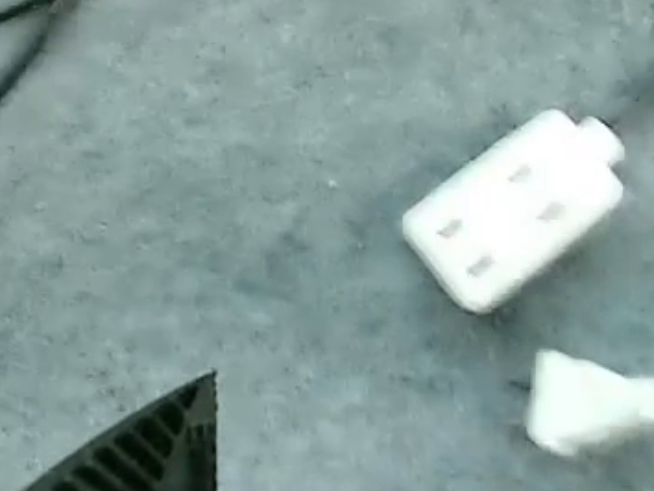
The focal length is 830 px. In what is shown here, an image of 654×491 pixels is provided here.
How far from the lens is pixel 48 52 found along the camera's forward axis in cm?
23.9

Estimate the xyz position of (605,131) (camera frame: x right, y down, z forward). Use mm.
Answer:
(69, -28, 218)

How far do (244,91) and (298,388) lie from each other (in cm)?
8.5

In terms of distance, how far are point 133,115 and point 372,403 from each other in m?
0.106

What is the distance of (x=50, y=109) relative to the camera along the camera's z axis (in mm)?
239

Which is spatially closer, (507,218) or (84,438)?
(507,218)

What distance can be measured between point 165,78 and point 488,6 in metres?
0.090

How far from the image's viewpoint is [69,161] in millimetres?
239

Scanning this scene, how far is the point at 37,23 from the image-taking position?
239 mm

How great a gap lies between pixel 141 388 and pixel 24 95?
92 mm

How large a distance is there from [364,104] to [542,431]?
9.8 centimetres

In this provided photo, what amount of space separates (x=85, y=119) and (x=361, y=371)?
0.352 ft

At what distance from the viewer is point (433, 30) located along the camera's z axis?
23.1cm

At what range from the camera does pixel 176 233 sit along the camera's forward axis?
9.30 inches

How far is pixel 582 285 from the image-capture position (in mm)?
229

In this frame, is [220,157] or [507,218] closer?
[507,218]

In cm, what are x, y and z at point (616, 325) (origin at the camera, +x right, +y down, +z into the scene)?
(7.6, 2.1, 22.9)

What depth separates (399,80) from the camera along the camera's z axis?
0.231 m

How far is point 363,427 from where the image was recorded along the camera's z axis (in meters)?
0.233

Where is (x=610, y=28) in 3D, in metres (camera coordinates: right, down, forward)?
(0.073, -0.056, 0.228)
